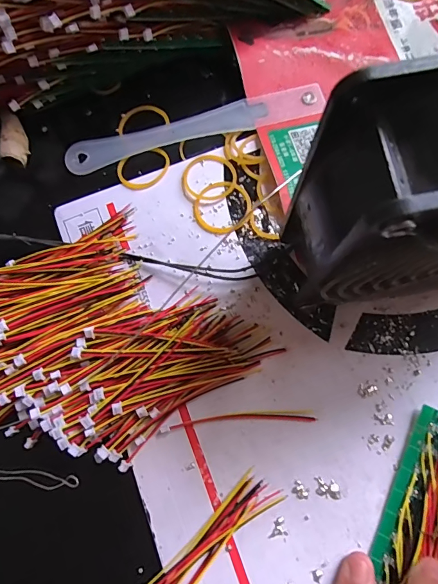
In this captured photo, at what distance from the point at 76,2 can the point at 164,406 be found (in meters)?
0.200

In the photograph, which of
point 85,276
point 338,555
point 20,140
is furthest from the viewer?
point 20,140

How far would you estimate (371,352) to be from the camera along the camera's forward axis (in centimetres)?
20.0

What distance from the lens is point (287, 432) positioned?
0.190 metres

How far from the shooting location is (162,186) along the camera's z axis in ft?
0.741

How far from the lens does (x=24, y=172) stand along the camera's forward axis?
0.234 m

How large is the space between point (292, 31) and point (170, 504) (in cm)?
27.4

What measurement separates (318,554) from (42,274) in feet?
0.609

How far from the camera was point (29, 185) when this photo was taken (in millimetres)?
235

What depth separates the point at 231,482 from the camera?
18.5cm

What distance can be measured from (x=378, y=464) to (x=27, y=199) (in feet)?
0.763

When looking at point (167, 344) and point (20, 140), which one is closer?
point (167, 344)

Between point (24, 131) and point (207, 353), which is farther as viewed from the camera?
point (24, 131)

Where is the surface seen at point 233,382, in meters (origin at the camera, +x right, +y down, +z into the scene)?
(0.007, 0.045, 0.197)

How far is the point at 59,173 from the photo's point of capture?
0.775ft

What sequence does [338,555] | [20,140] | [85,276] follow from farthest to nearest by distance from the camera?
[20,140]
[85,276]
[338,555]

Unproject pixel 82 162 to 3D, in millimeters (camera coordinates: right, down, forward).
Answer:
(-80, -76, 236)

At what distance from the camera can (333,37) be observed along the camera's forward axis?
24.6 centimetres

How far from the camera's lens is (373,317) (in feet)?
0.672

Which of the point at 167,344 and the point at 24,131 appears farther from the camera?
the point at 24,131

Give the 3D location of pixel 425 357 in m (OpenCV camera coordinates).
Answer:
(0.102, 0.032, 0.199)

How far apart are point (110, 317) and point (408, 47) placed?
9.43 inches

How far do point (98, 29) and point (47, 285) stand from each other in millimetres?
135
